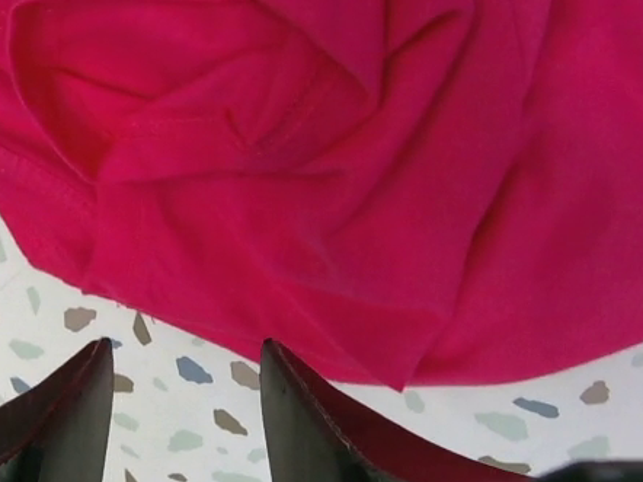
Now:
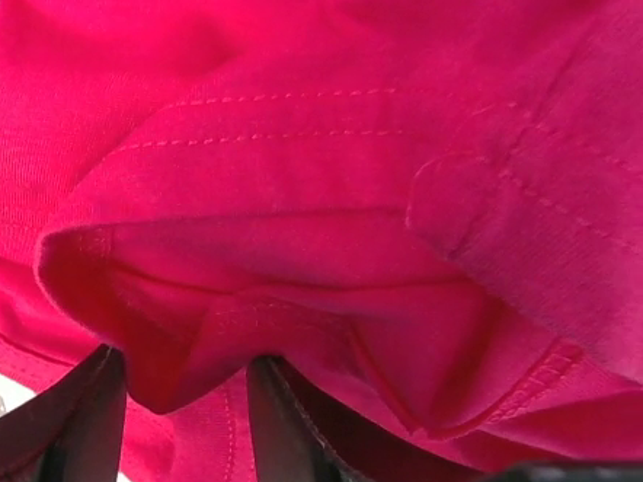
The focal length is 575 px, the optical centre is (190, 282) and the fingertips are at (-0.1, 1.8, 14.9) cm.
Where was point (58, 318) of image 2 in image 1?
[19, 109]
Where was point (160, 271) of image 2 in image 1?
[92, 68]
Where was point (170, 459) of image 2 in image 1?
[92, 249]
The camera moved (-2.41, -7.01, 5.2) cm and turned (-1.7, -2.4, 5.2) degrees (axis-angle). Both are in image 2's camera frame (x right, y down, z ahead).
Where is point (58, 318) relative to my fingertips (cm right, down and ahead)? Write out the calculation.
Match in image 1: (19, 109)
Lens distortion: small
With the camera's turn undone = (19, 109) rotated by (1.7, 2.4, -5.2) degrees = (28, 108)
Disparity in y = 108 - 318 = -210 px
Pixels from centre = 108 - 282 = -174 px
Depth = (focal length * move down - pixels from centre * move ahead) / disparity = (575 * (-7.01) - (-174) * 5.2) / (-210) = (-4030.75 - (-904.8)) / (-210) = -3125.95 / (-210) = 14.9 cm
Right of the camera = (x - centre x) * depth / focal length = (58 - 190) * 14.9 / 575 = -3.4 cm
Down from the camera = (y - centre y) * depth / focal length = (318 - 282) * 14.9 / 575 = 0.9 cm
From the fingertips = (right, down, depth) - fingertips = (-3.4, 0.9, 14.9) - (-0.1, 1.8, 14.9) = (-3.3, -0.9, 0.0) cm
Between the fingers? maybe
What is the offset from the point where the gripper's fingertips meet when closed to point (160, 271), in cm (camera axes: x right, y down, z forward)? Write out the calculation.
Match in image 1: (92, 68)
Lens distortion: small
With the camera's turn undone = (92, 68) rotated by (1.7, 2.4, -5.2) degrees = (96, 59)
Disparity in y = 59 - 271 = -212 px
Pixels from centre = 59 - 282 = -223 px
Depth = (focal length * move down - pixels from centre * move ahead) / disparity = (575 * (-7.01) - (-223) * 5.2) / (-212) = (-4030.75 - (-1159.6)) / (-212) = -2871.15 / (-212) = 13.5 cm
Right of the camera = (x - centre x) * depth / focal length = (160 - 190) * 13.5 / 575 = -0.7 cm
Down from the camera = (y - centre y) * depth / focal length = (271 - 282) * 13.5 / 575 = -0.3 cm
From the fingertips = (right, down, depth) - fingertips = (-0.7, -0.3, 13.5) - (-0.1, 1.8, 14.9) = (-0.6, -2.1, -1.4) cm
Between the fingers? no
